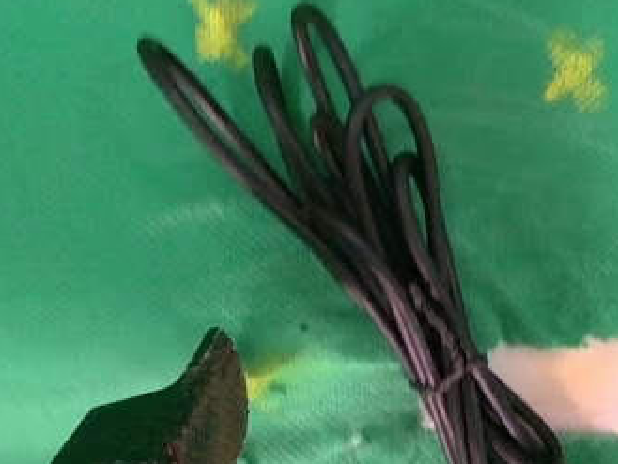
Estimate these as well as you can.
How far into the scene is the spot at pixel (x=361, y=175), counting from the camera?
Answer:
Looks like 15.8 centimeters.
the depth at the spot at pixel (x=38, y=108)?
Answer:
Looks like 16.6 centimeters.
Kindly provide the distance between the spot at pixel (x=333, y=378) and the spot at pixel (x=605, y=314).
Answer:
It comes to 5.7 centimeters.
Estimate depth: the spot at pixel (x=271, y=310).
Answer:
It's 16.7 centimeters away.
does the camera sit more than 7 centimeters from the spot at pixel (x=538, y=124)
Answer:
Yes.
